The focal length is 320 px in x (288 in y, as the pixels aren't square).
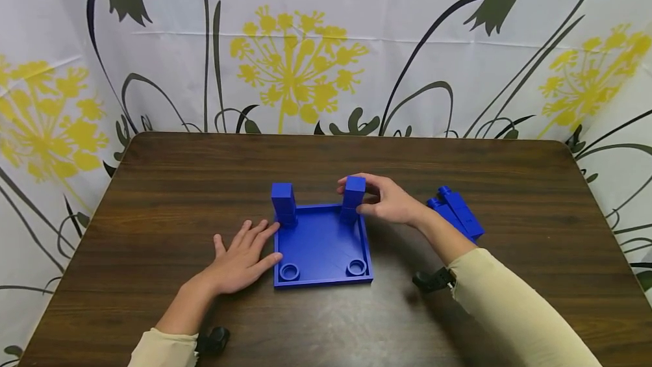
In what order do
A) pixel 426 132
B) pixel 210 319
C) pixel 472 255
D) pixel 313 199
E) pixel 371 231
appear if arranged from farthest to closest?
pixel 426 132, pixel 313 199, pixel 371 231, pixel 210 319, pixel 472 255

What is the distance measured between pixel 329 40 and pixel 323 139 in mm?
236

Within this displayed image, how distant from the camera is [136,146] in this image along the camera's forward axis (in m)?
0.747

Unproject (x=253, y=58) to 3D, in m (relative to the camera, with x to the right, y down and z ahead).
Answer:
(-0.139, -0.264, 0.627)

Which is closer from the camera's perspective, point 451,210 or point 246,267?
point 246,267

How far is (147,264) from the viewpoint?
55.8 centimetres

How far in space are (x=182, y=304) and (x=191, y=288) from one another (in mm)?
29

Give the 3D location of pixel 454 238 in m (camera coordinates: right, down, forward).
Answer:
(0.179, 0.085, 0.434)

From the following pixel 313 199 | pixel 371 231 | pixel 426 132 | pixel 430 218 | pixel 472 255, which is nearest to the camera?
pixel 472 255

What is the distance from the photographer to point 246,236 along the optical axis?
55.8 cm

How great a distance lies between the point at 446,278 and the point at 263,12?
55.8 centimetres

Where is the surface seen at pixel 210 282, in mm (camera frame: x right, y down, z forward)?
(-167, 159, 454)

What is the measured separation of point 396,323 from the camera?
19.80 inches

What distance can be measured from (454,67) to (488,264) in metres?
0.442

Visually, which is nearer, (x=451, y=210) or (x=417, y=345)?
(x=417, y=345)

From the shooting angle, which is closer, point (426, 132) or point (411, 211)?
point (411, 211)

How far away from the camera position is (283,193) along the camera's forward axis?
1.626ft

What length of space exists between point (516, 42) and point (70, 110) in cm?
81.3

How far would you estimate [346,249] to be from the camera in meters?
0.572

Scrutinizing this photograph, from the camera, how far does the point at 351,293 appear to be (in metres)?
0.532

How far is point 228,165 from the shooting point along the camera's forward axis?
0.711 metres

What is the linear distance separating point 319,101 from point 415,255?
40.4 cm

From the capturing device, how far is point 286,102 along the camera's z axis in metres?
0.696
